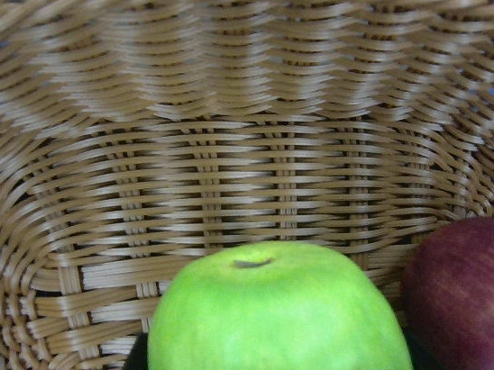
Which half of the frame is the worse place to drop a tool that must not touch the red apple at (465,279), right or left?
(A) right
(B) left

A

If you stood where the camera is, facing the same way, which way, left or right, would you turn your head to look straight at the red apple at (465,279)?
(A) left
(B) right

B

